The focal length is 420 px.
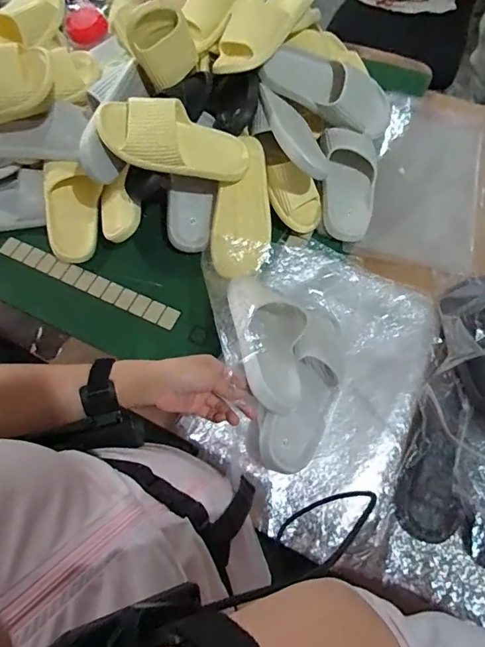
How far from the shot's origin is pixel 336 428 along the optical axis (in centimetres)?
66.5

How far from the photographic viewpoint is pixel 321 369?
0.604m

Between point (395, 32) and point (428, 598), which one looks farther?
point (395, 32)

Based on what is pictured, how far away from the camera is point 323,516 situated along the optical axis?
61.6 centimetres

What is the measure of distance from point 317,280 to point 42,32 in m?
0.639

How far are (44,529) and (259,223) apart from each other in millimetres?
621

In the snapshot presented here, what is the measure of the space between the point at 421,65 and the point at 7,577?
3.738ft

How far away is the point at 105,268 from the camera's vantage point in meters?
0.795

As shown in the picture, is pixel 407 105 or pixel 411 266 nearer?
pixel 411 266

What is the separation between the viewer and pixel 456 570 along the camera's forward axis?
0.590 meters

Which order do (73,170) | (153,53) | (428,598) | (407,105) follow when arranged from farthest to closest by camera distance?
(407,105) > (73,170) > (153,53) > (428,598)

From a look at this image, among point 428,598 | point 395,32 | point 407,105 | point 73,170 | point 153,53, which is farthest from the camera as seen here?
point 395,32

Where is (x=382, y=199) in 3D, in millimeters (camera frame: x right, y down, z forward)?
(270, -238, 817)

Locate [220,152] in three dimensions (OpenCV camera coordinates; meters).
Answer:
(-0.037, -0.284, 0.708)

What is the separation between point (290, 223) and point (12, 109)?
509mm

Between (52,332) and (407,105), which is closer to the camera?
(52,332)

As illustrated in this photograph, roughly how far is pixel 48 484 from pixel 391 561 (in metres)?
0.531

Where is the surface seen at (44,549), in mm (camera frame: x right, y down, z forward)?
(-108, 123, 231)

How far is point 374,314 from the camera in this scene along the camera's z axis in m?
0.721

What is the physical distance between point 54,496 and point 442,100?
102.2 centimetres

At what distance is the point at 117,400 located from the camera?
17.74 inches

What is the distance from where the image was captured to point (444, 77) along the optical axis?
1.276 metres

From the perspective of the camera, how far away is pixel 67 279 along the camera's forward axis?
78.4 centimetres
